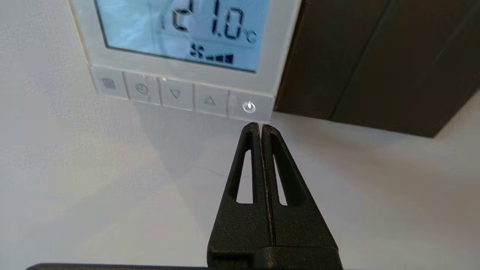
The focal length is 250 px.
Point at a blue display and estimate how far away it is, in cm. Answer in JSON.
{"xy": [202, 31], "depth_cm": 9.2}
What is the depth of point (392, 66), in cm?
9.8
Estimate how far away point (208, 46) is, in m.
0.096
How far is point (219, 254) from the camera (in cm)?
7.0
